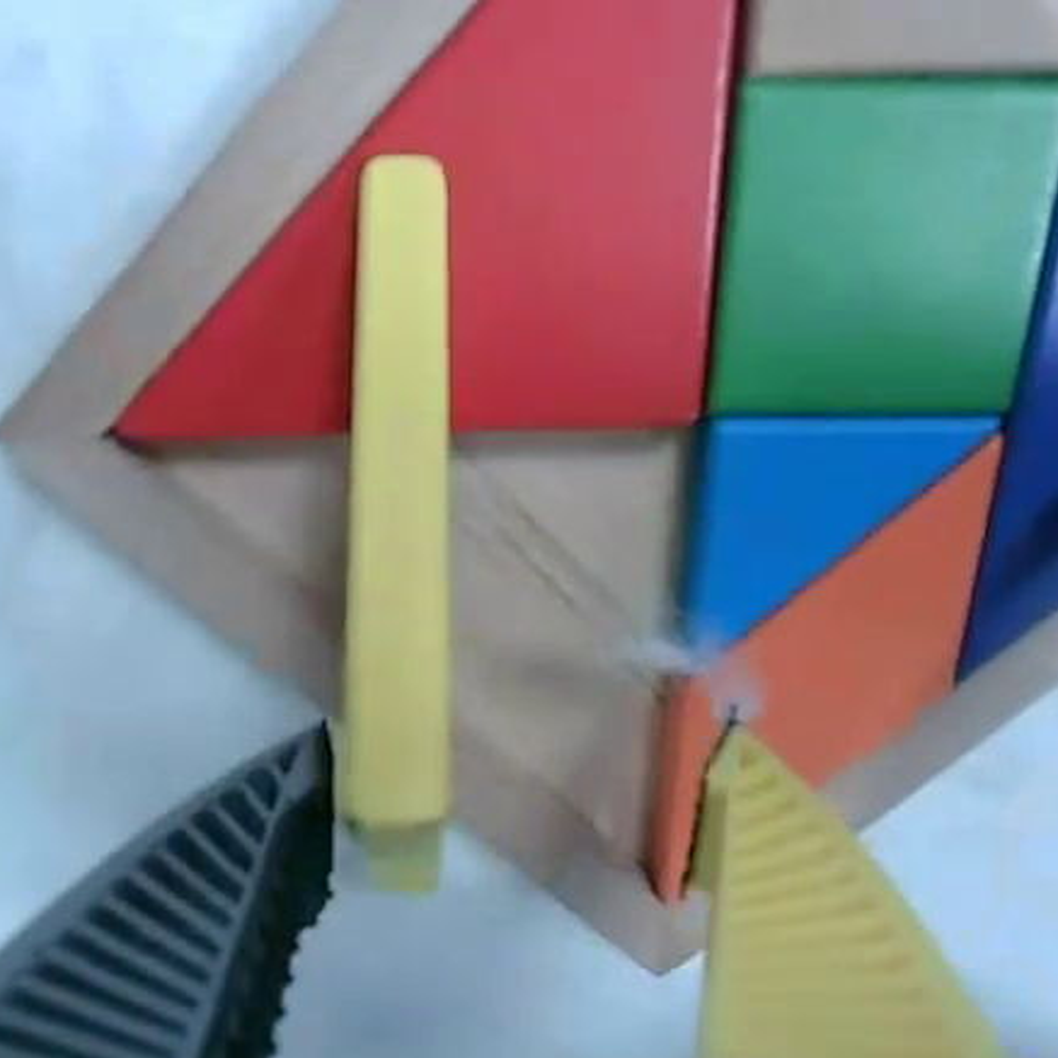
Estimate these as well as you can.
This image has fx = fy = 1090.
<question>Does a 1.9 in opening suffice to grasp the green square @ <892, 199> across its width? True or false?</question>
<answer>true</answer>
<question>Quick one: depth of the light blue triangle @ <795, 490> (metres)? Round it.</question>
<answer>0.13</answer>
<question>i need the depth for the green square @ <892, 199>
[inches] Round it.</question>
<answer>5</answer>
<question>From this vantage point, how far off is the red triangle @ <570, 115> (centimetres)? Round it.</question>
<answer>12</answer>
